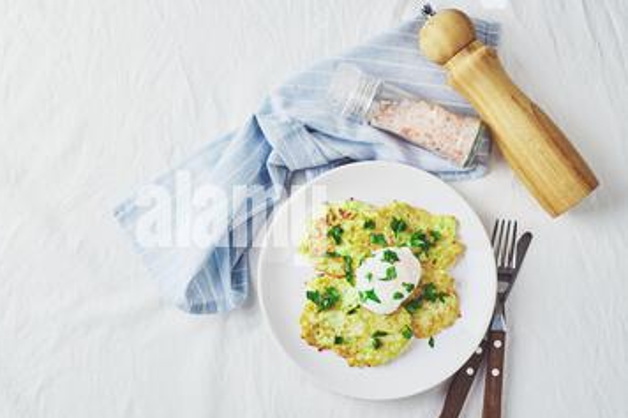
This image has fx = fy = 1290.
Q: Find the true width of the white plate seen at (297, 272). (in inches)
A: 9 in
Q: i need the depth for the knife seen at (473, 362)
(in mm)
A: 1212 mm
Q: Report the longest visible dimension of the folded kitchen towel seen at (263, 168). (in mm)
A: 403 mm
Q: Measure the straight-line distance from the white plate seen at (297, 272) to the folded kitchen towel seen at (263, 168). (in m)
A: 0.11 m
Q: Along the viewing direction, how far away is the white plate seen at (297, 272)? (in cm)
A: 122 cm
